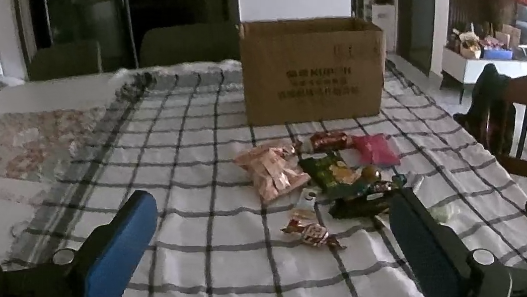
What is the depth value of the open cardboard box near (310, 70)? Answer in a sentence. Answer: Measured from the camera, the open cardboard box near (310, 70) is 48.0cm away.
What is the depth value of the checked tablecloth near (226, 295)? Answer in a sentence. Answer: Measured from the camera, the checked tablecloth near (226, 295) is 23.1cm away.
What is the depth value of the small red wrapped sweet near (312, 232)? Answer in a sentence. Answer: Measured from the camera, the small red wrapped sweet near (312, 232) is 28.2cm away.
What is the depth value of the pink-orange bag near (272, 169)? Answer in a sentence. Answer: Measured from the camera, the pink-orange bag near (272, 169) is 35.7cm away.
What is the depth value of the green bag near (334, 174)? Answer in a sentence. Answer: Measured from the camera, the green bag near (334, 174) is 36.5cm away.
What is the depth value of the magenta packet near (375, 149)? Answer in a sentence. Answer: Measured from the camera, the magenta packet near (375, 149) is 39.9cm away.
